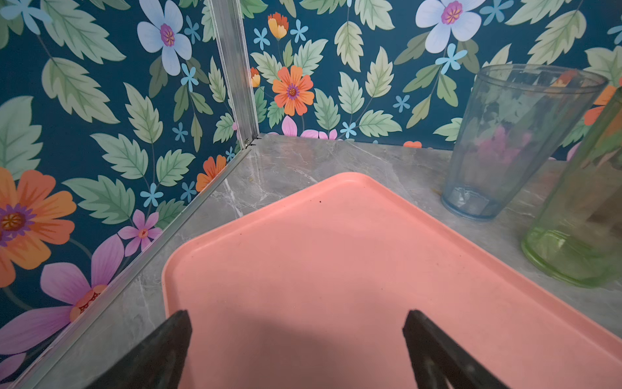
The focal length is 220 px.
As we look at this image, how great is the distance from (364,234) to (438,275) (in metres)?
0.080

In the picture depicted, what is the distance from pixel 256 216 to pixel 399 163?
0.244m

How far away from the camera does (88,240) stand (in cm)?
23.9

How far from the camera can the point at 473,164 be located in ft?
0.801

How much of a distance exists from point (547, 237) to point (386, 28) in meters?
0.331

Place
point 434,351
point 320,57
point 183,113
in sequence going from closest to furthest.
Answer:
point 434,351 → point 183,113 → point 320,57

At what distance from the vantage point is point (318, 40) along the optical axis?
387mm

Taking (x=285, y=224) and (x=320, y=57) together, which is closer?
(x=285, y=224)

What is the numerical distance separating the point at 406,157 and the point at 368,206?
144 millimetres

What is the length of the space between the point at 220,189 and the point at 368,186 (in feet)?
0.721

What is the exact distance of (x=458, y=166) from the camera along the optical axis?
259 mm

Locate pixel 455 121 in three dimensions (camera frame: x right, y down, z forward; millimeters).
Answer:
(253, -120, 405)

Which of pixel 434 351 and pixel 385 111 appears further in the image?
pixel 385 111

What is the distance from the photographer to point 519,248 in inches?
9.58

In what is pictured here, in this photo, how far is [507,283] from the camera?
0.701 ft

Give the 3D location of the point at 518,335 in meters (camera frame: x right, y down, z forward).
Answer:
(0.161, 0.103, 0.179)

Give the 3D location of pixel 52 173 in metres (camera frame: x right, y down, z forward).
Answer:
(-0.256, -0.020, 0.202)

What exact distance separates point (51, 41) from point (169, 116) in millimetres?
136

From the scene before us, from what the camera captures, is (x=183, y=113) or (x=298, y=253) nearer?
(x=298, y=253)

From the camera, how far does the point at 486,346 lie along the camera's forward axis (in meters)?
0.173

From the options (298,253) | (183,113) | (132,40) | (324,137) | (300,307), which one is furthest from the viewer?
(324,137)

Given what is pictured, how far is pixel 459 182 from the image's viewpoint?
265 millimetres

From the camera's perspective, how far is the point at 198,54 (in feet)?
1.182
